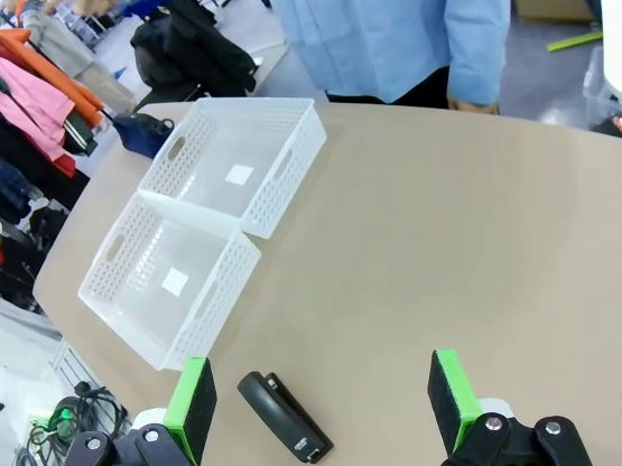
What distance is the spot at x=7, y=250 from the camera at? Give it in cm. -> It's about 190.6 centimeters away.
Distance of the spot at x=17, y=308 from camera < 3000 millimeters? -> Yes
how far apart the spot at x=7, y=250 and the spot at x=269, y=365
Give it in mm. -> 2237 millimeters or so.
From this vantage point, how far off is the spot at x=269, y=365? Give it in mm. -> I'd estimate 479 millimeters.
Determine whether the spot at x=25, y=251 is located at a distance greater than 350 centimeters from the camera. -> No
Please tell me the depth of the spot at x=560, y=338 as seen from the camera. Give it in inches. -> 13.4 inches, roughly.
